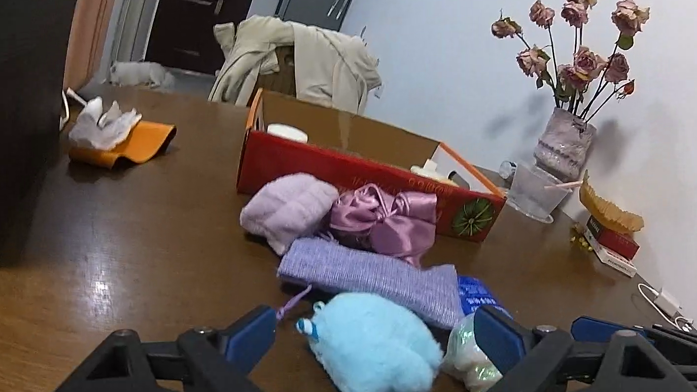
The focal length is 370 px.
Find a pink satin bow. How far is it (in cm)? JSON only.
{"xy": [396, 225], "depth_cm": 29.3}
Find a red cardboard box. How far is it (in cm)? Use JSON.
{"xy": [360, 145], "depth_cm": 61.4}
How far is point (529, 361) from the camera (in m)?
0.080
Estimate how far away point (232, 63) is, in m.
1.038
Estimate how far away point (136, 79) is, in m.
2.817
